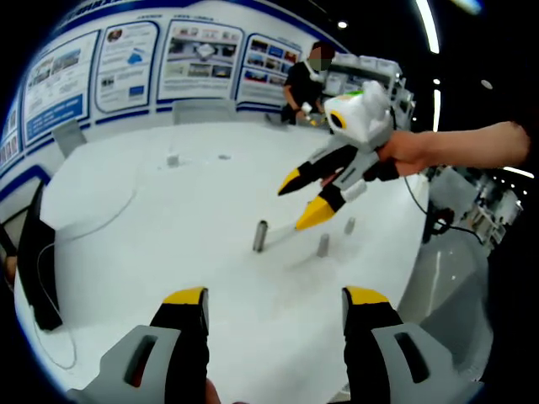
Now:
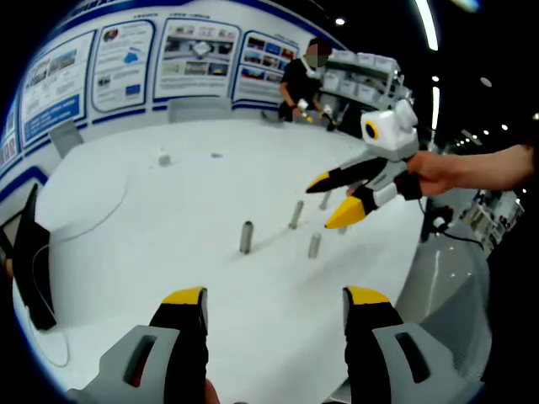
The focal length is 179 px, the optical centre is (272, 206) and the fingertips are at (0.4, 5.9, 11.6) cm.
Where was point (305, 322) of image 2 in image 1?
[308, 323]
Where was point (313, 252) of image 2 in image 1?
[322, 252]
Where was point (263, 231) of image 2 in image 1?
[274, 230]
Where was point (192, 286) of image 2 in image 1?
[193, 286]
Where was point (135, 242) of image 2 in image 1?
[143, 242]
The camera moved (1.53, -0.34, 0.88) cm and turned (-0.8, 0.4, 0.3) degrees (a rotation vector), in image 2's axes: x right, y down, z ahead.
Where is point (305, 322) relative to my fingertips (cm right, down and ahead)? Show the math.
In image 1: (308, 323)
Lens distortion: too large to triangulate
Depth ≈ 19.0 cm
Right of the camera ≈ 4.2 cm
Down from the camera ≈ 14.8 cm
Offset = (right, down, depth) - fingertips = (4.2, 14.8, 19.0) - (0.4, 5.9, 11.6) = (3.8, 8.9, 7.4) cm
Would the fingertips close on that exact spot? no
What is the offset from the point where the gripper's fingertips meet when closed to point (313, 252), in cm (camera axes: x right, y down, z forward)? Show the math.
In image 1: (322, 252)
Lens distortion: small
Without the rotation = (322, 252) rotated by (0.8, -0.4, -0.3) degrees = (321, 249)
Disparity in x = 321 - 313 = 8 px, too small to triangulate
Depth ≈ 28.6 cm
Right of the camera ≈ 6.9 cm
Down from the camera ≈ 7.8 cm
Offset = (right, down, depth) - fingertips = (6.9, 7.8, 28.6) - (0.4, 5.9, 11.6) = (6.5, 1.9, 17.0) cm
Would the fingertips close on that exact spot? no
